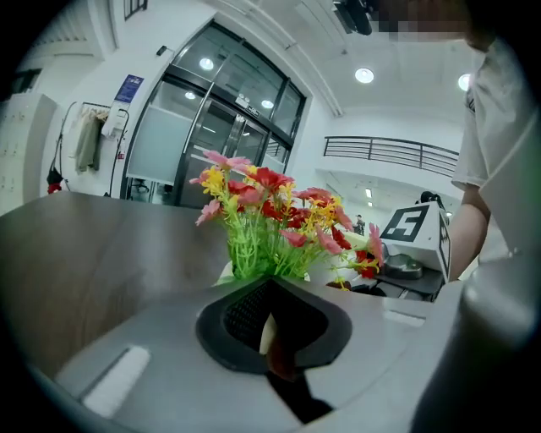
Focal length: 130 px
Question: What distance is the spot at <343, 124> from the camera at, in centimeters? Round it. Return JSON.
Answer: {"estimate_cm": 375}

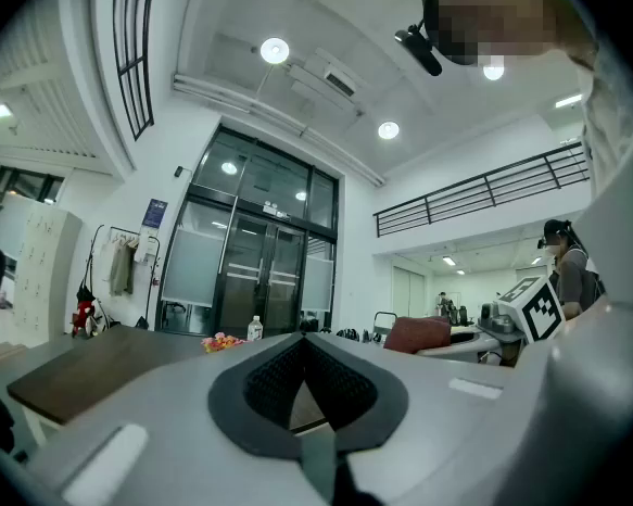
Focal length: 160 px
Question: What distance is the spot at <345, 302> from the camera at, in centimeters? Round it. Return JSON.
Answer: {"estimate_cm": 381}

